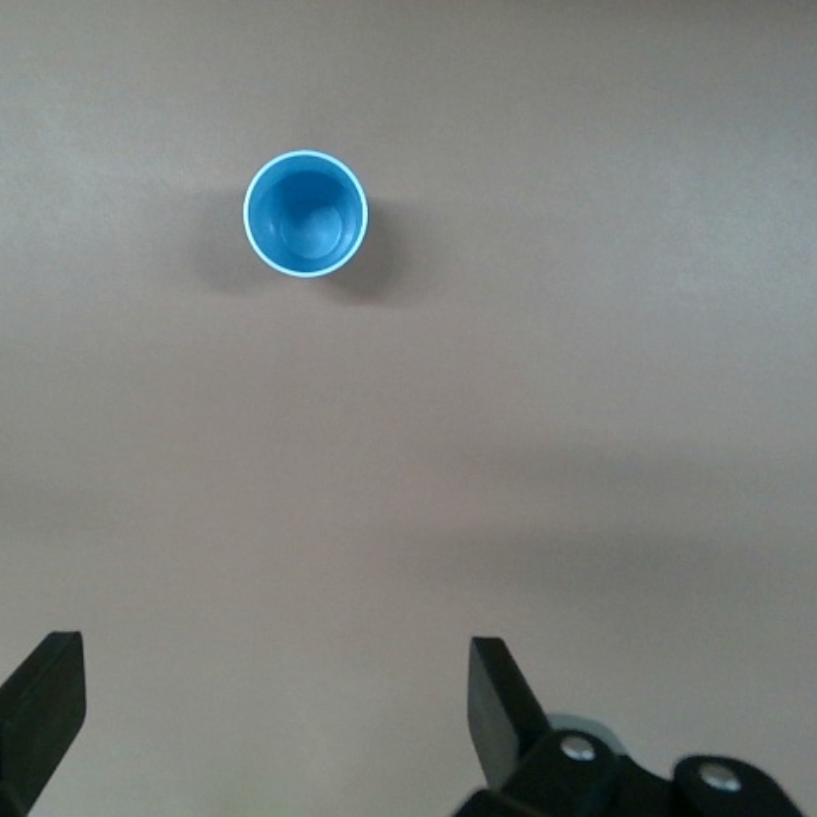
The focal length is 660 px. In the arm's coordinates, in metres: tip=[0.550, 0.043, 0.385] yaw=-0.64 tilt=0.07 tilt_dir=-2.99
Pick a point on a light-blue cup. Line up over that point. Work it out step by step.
Light-blue cup: at (305, 208)
Where the gripper would land: (329, 407)
Error right in the picture ~ -0.017 m
Error up in the picture ~ 0.158 m
Picture right, in the arm's axes = (cos(yaw), sin(yaw)) = (cos(-0.64), sin(-0.64)) = (0.802, -0.597)
Picture up, in the arm's axes = (-sin(yaw), cos(yaw)) = (0.597, 0.802)
Move = error right * picture right + error up * picture up = -0.017 * (0.802, -0.597) + 0.158 * (0.597, 0.802) = (0.081, 0.137) m
Target = tip + move = (0.550, 0.043) + (0.081, 0.137) = (0.631, 0.180) m
Length of the move = sqrt(0.081**2 + 0.137**2) = 0.159 m
Lined up before moving (within 0.02 m)? 0.159 >= 0.02, so no
